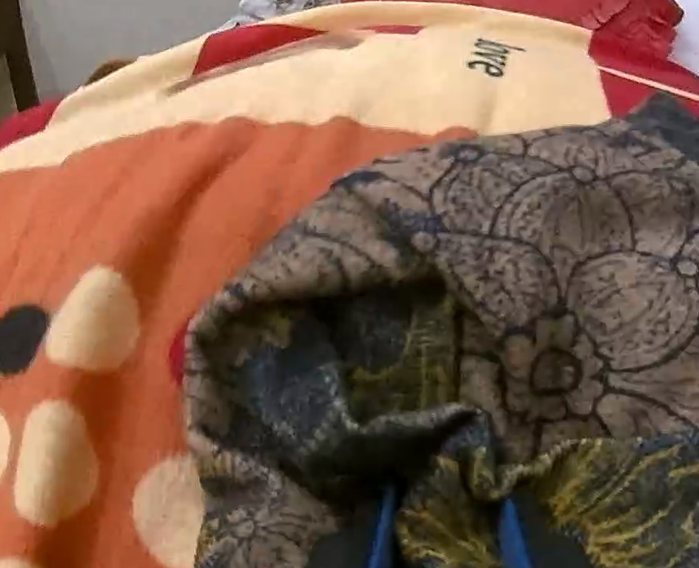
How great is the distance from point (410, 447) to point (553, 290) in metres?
0.047

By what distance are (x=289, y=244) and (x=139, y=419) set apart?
61mm

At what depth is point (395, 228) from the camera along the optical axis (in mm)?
104

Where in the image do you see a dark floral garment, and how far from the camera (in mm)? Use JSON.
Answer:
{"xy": [625, 317], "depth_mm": 104}

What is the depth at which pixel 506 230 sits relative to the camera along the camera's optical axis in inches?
4.20

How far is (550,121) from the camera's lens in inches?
6.67

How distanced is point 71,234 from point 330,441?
13.4cm

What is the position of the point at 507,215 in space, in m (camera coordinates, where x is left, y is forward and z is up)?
(-0.035, 0.109, 0.016)

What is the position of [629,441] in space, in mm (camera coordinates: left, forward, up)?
(-58, 88, -32)

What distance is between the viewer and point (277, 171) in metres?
0.159

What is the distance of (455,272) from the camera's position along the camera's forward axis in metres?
0.098

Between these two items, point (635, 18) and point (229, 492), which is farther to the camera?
point (635, 18)

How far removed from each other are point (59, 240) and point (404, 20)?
246mm

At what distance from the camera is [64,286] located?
14.7cm

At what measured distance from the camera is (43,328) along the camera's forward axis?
0.458 ft

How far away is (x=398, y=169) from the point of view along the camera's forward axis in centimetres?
11.5

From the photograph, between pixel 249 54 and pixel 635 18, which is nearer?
pixel 249 54
